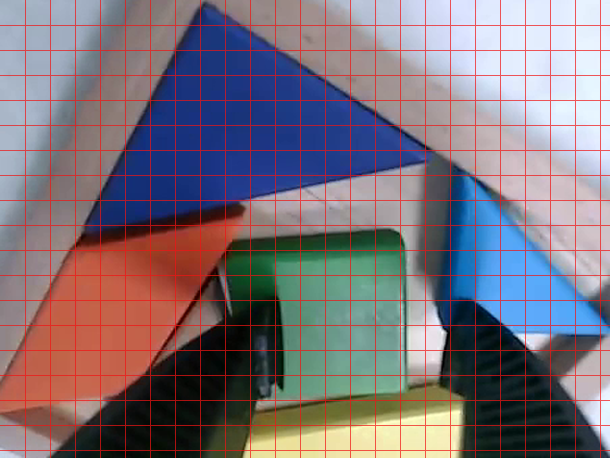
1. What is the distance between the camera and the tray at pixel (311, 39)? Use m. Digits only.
0.107
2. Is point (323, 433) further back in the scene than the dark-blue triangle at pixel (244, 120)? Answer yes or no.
yes
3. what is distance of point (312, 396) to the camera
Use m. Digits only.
0.140
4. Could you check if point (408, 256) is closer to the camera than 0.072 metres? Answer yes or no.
no
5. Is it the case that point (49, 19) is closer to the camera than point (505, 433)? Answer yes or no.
no
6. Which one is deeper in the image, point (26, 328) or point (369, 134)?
point (26, 328)
